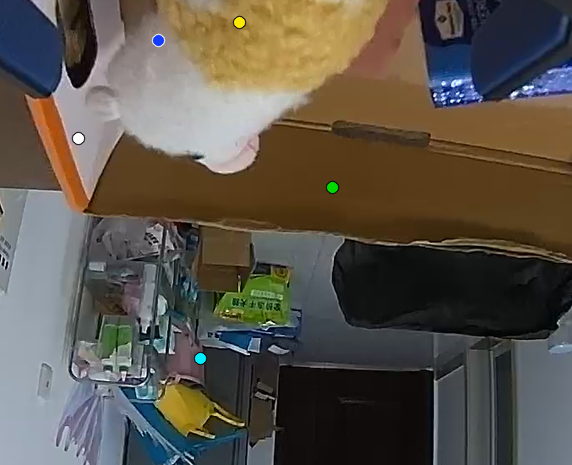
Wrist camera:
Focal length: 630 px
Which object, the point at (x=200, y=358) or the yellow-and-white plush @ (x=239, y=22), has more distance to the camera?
The point at (x=200, y=358) lies farther out.
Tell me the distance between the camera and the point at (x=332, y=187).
Close to 0.342 meters.
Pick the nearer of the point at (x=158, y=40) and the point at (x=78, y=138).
Going with the point at (x=158, y=40).
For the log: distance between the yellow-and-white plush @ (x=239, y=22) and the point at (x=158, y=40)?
About 0.039 meters, straight-line.
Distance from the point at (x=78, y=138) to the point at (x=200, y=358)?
Looks like 2.419 meters.
